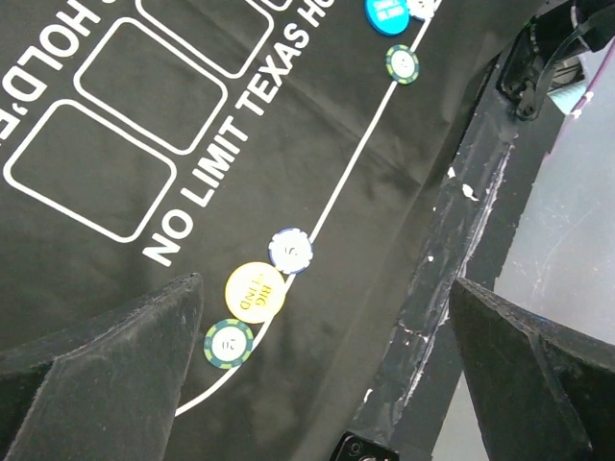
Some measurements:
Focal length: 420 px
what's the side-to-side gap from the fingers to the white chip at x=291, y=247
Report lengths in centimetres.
Probably 3.2cm to the left.
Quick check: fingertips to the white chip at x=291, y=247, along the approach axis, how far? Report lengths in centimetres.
About 14.1cm along the axis.
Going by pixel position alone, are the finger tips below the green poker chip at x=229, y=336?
No.
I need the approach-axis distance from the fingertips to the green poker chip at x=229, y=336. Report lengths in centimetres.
Approx. 6.9cm.
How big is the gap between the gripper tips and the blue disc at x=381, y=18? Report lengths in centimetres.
Distance is 35.2cm.
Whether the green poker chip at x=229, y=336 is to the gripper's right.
No.
